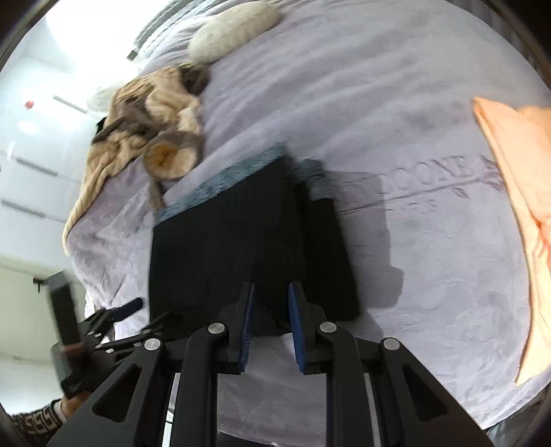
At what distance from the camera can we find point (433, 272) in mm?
130

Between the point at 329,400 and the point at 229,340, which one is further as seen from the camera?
the point at 229,340

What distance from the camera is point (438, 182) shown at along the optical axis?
14.4cm

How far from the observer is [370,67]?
0.636 feet

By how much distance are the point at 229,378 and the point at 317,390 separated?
4.57 inches

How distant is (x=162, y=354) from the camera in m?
0.06

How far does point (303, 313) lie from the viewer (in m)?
0.09

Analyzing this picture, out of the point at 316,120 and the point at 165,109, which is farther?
the point at 165,109

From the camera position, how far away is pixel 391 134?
0.572 ft

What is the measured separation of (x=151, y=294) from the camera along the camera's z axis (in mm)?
240

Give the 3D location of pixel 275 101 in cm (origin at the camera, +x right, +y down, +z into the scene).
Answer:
(0.5, -19.1, 26.5)

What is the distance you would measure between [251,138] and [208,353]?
25.0 cm

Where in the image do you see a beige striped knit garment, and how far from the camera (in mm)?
[137, 137], 414 mm

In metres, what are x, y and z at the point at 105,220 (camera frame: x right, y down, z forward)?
(-0.391, -0.030, 0.385)

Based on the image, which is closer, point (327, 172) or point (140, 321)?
point (327, 172)

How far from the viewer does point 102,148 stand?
37.6cm

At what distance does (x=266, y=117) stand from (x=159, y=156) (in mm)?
208

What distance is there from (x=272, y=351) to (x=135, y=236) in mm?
355
